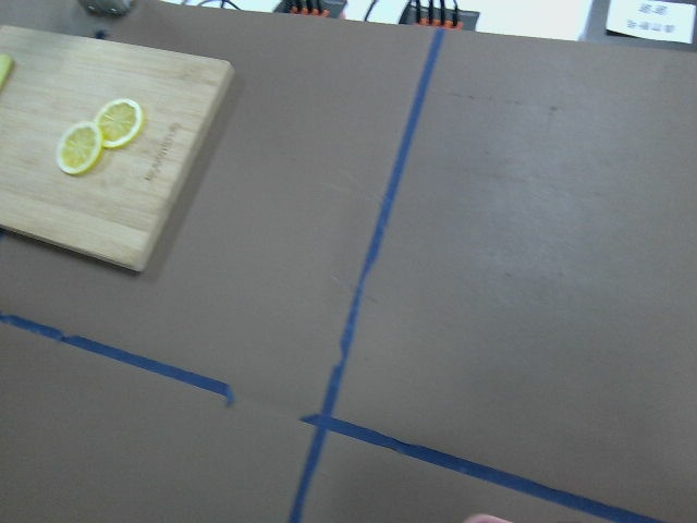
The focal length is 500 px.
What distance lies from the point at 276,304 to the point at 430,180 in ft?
0.594

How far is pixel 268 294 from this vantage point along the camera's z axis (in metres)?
0.455

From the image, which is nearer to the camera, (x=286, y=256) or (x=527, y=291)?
(x=527, y=291)

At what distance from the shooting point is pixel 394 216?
45.9 cm

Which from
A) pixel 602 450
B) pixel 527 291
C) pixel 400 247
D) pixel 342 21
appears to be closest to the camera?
pixel 602 450

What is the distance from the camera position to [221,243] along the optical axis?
1.582ft

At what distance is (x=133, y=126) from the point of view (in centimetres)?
52.7

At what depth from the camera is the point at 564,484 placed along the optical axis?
0.362 meters

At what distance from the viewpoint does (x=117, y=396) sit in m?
0.449

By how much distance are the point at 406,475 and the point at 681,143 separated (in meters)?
0.363

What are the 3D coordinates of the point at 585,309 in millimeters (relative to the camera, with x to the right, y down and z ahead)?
(188, 40, 401)

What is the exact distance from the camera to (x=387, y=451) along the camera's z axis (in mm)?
392

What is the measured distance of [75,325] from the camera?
48.1 centimetres

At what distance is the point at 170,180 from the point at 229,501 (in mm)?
300

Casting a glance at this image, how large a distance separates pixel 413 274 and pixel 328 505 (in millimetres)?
197

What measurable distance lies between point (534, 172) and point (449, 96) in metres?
0.114

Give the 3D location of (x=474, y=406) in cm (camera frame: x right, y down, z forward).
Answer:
(9.7, 11.4, 39.1)

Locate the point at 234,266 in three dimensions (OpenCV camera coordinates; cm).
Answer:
(-10.8, 0.6, 47.1)

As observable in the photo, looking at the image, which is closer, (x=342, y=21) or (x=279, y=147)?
(x=279, y=147)

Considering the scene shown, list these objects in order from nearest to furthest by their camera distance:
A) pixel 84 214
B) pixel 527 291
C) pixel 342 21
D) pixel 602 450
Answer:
pixel 602 450 → pixel 527 291 → pixel 84 214 → pixel 342 21

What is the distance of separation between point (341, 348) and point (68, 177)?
0.343 metres

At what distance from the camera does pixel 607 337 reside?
392mm

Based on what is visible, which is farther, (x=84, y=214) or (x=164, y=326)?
(x=84, y=214)
